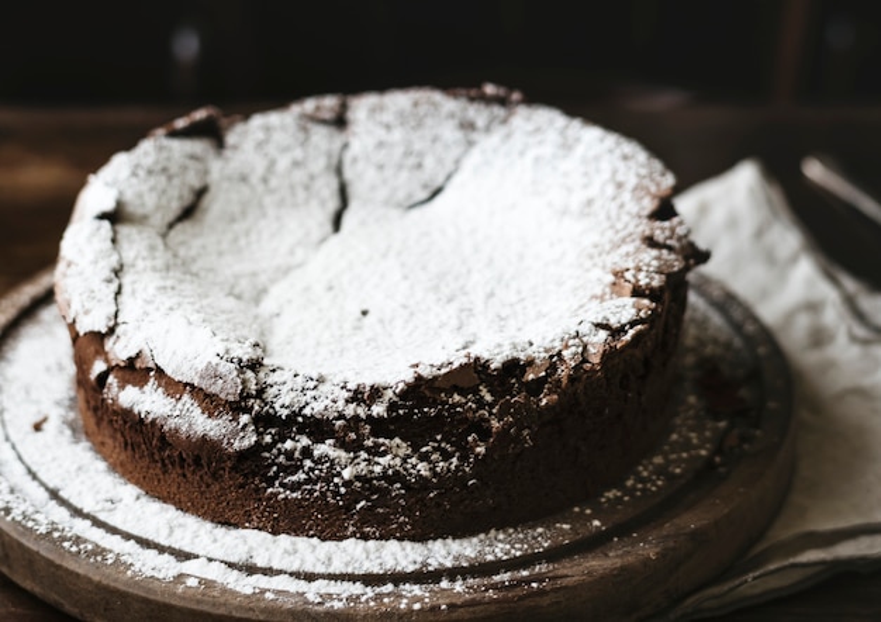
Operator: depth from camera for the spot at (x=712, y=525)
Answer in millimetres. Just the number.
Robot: 545
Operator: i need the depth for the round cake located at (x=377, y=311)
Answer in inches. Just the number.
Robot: 23.4
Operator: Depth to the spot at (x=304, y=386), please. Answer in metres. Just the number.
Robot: 0.535
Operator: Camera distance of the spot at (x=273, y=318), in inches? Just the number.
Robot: 23.3
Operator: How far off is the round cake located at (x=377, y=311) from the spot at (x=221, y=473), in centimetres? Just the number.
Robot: 8.8
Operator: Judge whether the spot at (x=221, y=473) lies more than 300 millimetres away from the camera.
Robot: Yes
